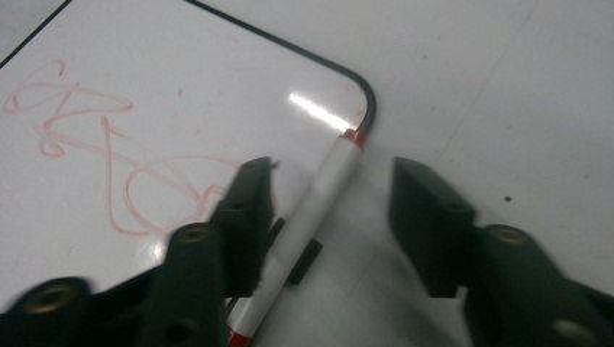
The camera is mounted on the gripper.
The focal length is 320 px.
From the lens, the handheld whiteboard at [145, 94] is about 15.5 cm away.
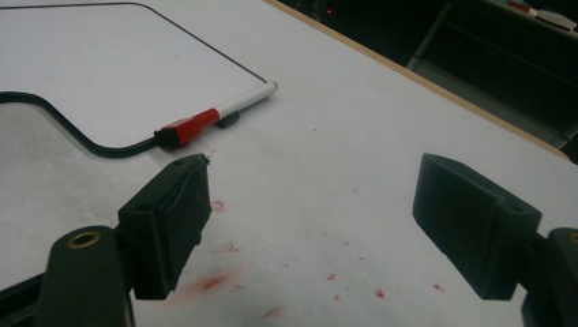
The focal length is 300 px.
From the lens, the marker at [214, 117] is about 21.2 cm away.
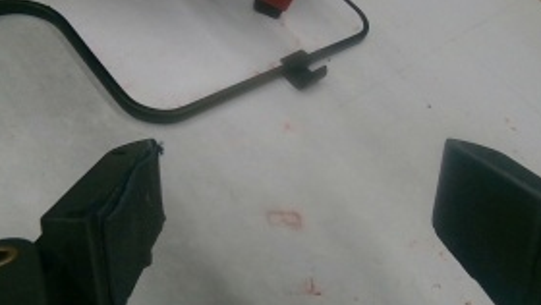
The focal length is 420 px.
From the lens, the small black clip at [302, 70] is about 21.4 cm away.
